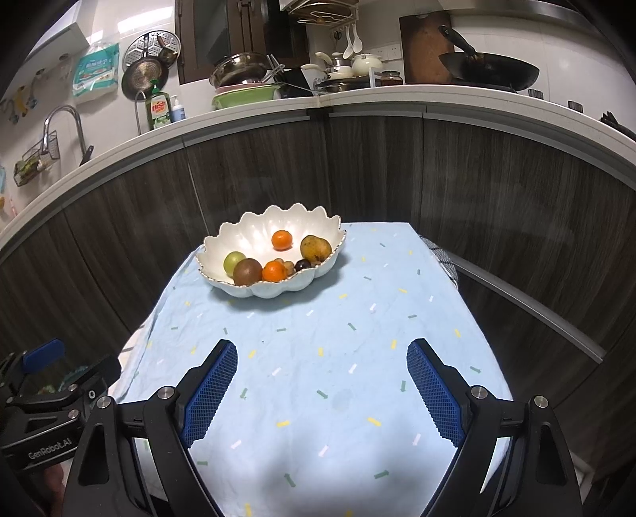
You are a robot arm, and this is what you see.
- Say which is nearer to the lens: the white scalloped bowl near (255, 238) or the yellow mango near (315, 247).
Options: the yellow mango | the white scalloped bowl
- the yellow mango
- What is the depth value of the light blue cloth near (330, 357)?
Options: 3.6 inches | 6.5 inches | 11.8 inches | 2.0 inches
- 11.8 inches
- Give me the depth of point (454, 428).
Options: 2.4 inches | 5.2 inches | 3.5 inches
- 2.4 inches
- Tell me the depth offset from point (394, 335) to the green apple near (232, 261).
Options: 8.9 inches | 4.4 inches
- 4.4 inches
